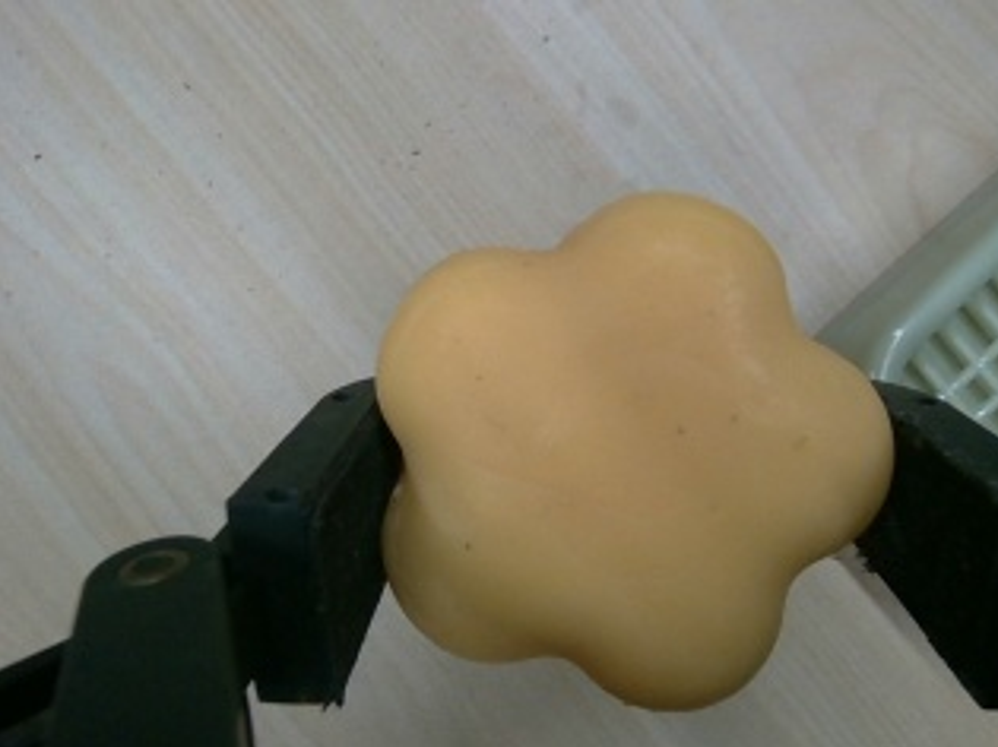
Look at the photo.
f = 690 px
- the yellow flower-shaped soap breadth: 2.2 inches
